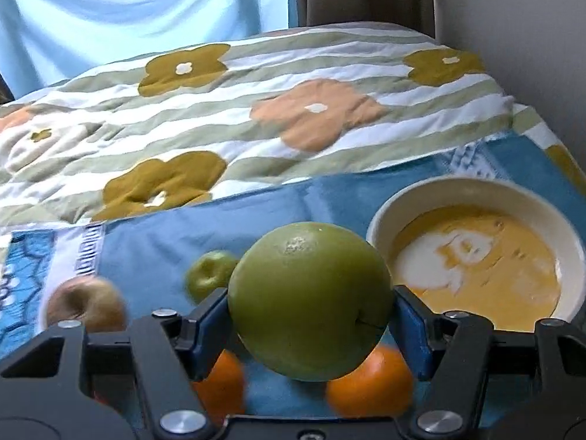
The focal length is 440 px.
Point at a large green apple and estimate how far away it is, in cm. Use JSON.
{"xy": [311, 300], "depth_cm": 11.8}
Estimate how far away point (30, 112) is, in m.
1.054
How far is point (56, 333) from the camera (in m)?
0.086
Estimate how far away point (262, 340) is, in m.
0.123
